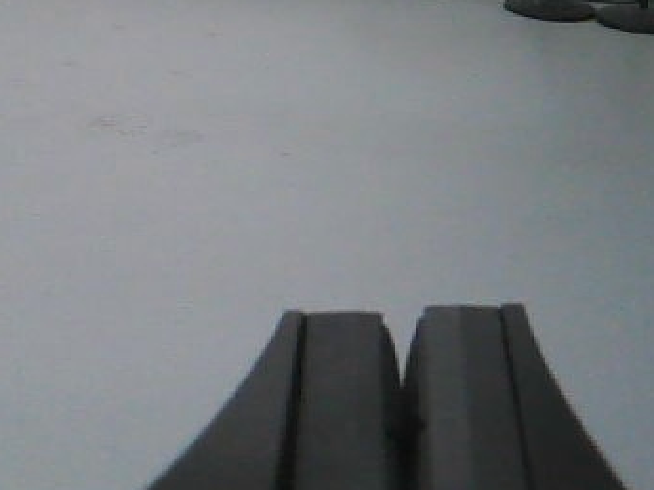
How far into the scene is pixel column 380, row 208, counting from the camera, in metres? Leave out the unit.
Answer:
2.22
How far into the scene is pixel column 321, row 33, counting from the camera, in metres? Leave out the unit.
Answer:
3.44
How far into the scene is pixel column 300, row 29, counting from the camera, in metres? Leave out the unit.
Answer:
3.47
